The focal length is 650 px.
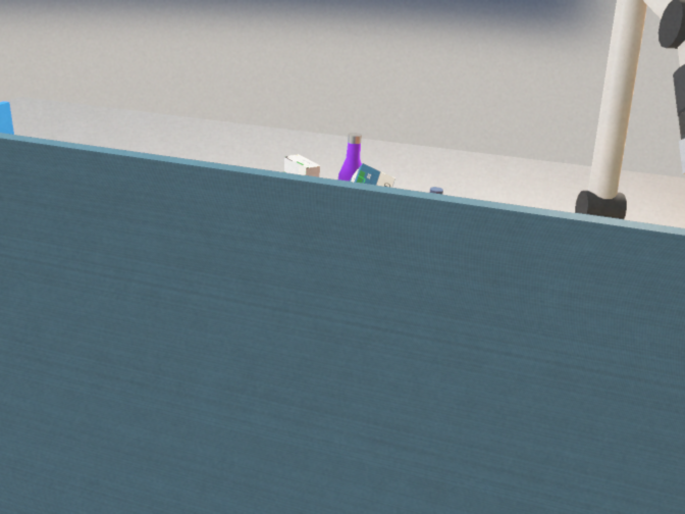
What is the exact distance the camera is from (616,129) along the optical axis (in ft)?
4.248

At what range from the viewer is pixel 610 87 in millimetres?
1291

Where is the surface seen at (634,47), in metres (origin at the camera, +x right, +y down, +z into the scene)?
(0.549, -0.395, 1.265)

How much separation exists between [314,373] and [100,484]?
17.43 inches

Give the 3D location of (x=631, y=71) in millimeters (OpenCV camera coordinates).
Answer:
(547, -352, 1274)

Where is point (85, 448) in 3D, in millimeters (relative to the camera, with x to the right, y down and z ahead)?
(-391, 290, 968)

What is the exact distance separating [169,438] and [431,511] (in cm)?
37.3

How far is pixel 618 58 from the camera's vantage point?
1275 millimetres

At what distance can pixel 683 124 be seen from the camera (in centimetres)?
97.0

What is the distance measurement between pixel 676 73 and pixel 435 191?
1.811 ft

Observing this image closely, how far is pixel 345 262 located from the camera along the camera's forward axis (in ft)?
2.405

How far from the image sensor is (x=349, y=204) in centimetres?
70.4

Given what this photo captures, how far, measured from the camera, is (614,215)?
4.339 feet

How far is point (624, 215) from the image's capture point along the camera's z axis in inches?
52.06

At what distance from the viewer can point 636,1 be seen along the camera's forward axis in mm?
1247
